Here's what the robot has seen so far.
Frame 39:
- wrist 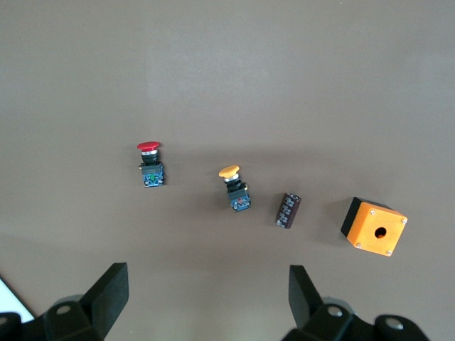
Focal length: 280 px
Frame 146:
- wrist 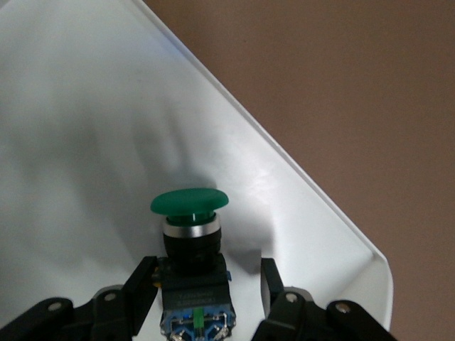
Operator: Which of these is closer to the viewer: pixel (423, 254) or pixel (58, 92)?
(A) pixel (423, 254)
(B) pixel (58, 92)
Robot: B
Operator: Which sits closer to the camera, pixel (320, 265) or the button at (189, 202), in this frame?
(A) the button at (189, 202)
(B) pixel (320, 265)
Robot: A
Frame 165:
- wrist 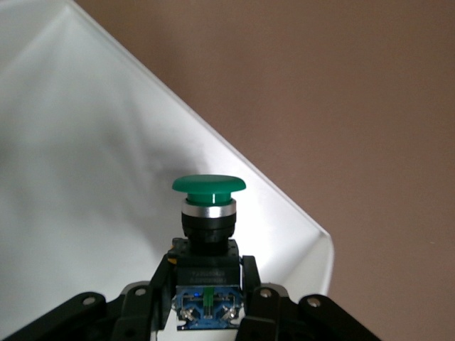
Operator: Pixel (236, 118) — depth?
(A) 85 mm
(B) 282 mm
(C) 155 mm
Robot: B
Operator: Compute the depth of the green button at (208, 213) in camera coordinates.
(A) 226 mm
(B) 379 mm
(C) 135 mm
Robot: C
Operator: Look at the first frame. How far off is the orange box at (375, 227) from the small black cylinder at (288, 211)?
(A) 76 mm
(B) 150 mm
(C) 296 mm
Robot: B
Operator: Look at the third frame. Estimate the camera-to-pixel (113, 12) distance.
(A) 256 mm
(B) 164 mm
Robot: A
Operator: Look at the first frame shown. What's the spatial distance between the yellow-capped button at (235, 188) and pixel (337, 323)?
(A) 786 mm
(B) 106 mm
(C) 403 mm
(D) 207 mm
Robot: C
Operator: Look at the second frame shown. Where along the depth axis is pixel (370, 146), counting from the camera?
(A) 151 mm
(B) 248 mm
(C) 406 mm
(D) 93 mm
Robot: B
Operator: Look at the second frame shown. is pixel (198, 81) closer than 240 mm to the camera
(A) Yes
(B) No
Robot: A
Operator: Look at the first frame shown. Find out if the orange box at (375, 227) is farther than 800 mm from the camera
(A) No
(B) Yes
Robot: A
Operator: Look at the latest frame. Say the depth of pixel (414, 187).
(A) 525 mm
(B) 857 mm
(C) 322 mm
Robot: C
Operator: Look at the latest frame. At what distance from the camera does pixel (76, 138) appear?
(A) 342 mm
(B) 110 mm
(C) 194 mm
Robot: C
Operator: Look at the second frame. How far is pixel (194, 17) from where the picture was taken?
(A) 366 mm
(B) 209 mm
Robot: B
